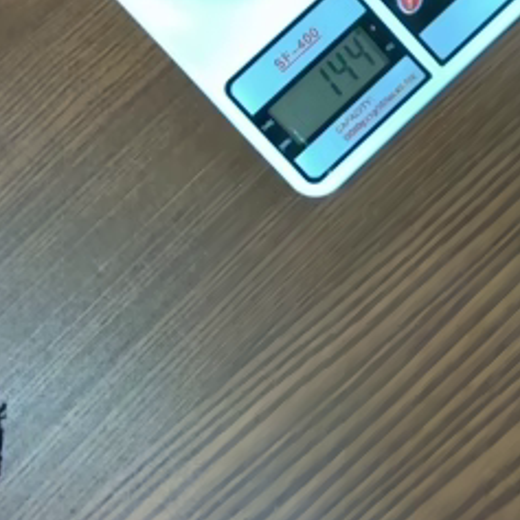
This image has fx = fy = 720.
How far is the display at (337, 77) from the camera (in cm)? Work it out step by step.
Actual span ≈ 5.2 cm
Opposite edges: (283, 128), (374, 43)
Span in the image = √((374 - 283)² + (128 - 43)²) = 125 px
Depth = focal length × actual span / span in the image = 720 × 5.2 / 125 = 30.0 cm
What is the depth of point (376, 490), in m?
0.302
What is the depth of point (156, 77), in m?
0.311
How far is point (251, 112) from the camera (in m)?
0.289
